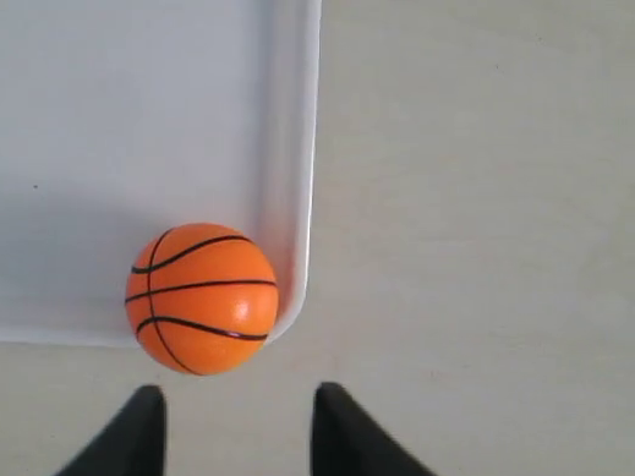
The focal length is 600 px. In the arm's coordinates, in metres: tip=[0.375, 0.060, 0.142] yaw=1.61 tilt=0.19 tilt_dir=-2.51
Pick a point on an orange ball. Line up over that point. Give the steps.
Orange ball: at (201, 284)
Where the gripper would land: (266, 299)
Offset right in the image ~ -0.022 m
Offset up in the image ~ 0.007 m
Image right, in the arm's axes = (cos(yaw), sin(yaw)) = (cos(1.61), sin(1.61)) = (-0.039, 0.999)
Image up, in the arm's axes = (-sin(yaw), cos(yaw)) = (-0.999, -0.039)
Move = offset right * image right + offset up * image up = -0.022 * (-0.039, 0.999) + 0.007 * (-0.999, -0.039) = (-0.006, -0.022) m
Goal = tip + move = (0.375, 0.060) + (-0.006, -0.022) = (0.369, 0.038) m
Distance to move = sqrt((-0.006)**2 + (-0.022)**2) = 0.023 m
Lined up already (within 0.02 m)? 0.023 >= 0.02, so no
